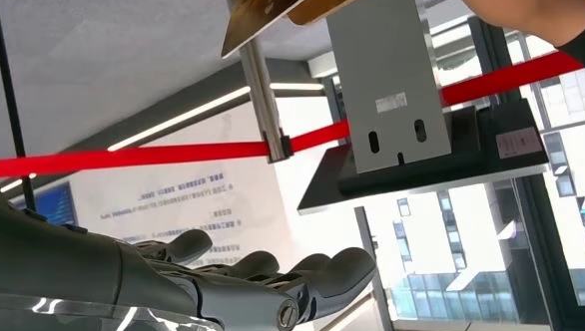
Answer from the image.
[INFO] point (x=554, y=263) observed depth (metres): 3.00
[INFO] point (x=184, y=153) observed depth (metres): 1.11
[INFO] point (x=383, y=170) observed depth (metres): 0.95
